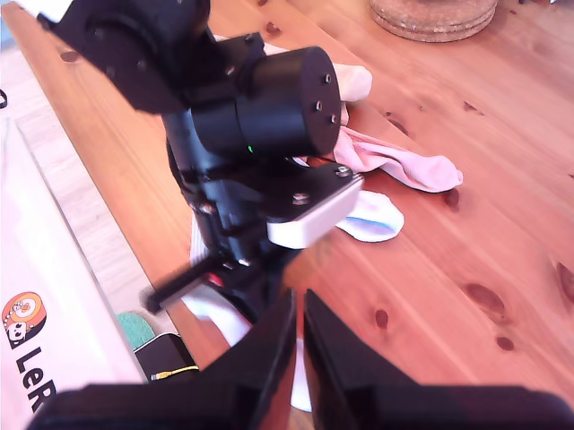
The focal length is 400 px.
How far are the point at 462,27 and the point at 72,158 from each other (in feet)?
1.702

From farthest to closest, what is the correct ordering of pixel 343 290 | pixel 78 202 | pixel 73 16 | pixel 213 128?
pixel 78 202 > pixel 343 290 > pixel 213 128 > pixel 73 16

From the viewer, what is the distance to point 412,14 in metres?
0.540

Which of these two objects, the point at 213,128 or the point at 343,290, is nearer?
the point at 213,128

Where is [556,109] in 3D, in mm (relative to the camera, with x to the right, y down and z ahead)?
(308, -126, 477)

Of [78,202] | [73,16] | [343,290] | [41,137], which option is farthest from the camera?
[41,137]

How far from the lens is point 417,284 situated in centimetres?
37.1

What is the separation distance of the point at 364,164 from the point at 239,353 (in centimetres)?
35.1

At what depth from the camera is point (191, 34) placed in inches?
8.47

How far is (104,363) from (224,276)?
0.142 m

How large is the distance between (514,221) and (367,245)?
147 millimetres

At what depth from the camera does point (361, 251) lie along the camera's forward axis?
15.41 inches

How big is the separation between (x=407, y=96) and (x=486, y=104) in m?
0.092

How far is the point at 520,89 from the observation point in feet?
1.634

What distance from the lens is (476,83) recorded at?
1.662 feet

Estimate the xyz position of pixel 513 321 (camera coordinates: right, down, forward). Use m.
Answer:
(0.189, 0.089, 0.349)

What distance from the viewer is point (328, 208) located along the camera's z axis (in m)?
0.232

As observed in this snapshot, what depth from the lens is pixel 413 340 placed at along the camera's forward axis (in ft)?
1.130

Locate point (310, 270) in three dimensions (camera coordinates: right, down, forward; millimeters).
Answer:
(17, 50, 384)

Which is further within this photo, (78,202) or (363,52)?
(363,52)

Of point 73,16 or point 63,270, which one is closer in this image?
point 73,16

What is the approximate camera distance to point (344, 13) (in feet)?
1.963
